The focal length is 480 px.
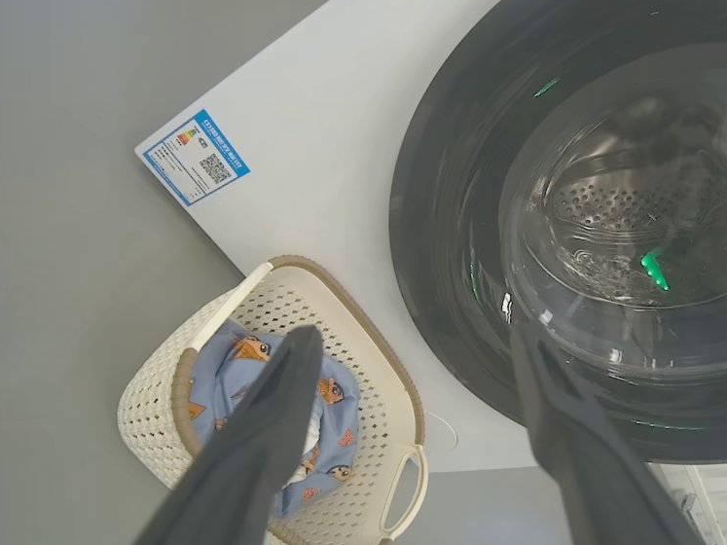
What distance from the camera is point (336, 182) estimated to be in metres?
0.429

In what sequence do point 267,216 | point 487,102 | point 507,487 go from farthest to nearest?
point 507,487 > point 267,216 > point 487,102

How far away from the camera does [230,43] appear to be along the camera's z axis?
2.188 feet

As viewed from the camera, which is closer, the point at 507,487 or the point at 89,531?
the point at 89,531

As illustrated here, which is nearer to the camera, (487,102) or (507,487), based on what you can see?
(487,102)

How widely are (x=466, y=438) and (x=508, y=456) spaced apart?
5.9cm

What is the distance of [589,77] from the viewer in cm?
30.6

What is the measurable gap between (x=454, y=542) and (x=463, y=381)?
1.435 ft

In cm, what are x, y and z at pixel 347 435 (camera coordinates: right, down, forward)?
(-1.6, 17.0, 51.7)

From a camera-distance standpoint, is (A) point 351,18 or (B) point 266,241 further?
(B) point 266,241

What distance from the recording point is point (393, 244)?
41.4cm

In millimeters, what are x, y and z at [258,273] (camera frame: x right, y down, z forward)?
(-85, 1, 408)

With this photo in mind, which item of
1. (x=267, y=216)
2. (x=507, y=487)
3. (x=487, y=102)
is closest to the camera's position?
(x=487, y=102)

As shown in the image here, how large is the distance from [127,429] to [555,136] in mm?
408

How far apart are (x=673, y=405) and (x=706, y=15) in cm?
33.9

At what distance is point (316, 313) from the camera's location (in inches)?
20.65

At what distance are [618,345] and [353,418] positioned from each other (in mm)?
284

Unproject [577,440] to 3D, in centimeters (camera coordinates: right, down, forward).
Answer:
(3.3, 2.6, 7.1)

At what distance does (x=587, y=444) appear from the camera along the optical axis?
7.0 centimetres

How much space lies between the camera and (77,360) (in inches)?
16.82

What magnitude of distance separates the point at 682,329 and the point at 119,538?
532 mm

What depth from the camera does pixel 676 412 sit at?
16.68 inches

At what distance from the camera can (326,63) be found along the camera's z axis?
0.365m
